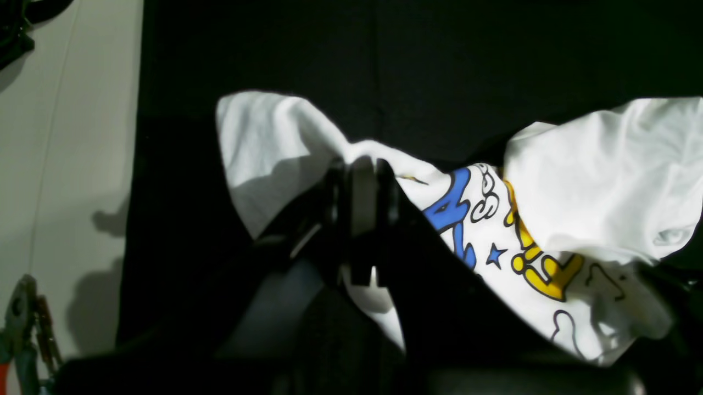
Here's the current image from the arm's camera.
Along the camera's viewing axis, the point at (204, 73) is 292 mm out.
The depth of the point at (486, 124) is 318 mm.
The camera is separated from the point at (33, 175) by 249 mm.
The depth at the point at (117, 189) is 256 mm.
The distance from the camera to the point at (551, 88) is 339 mm.
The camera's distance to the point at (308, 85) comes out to 302 mm.
